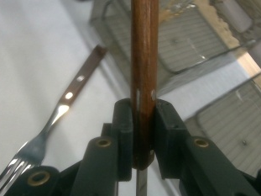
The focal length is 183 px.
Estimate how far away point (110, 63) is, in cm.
25.0
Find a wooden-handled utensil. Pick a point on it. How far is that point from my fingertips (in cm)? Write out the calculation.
Where the fingertips would meet: at (139, 111), depth: about 11.2 cm
Wooden-handled utensil: at (145, 63), depth: about 8.4 cm
Ahead = object depth - fingertip depth = 8.4 - 11.2 = -2.8 cm
Right of the fingertips: about 0.0 cm
Down from the fingertips: about -2.4 cm
Straight-line distance = sqrt(ahead^2 + right^2 + down^2) = sqrt((-2.8)^2 + 0.0^2 + (-2.4)^2) = 3.7 cm
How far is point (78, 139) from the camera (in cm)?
19.4
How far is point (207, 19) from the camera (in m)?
0.380
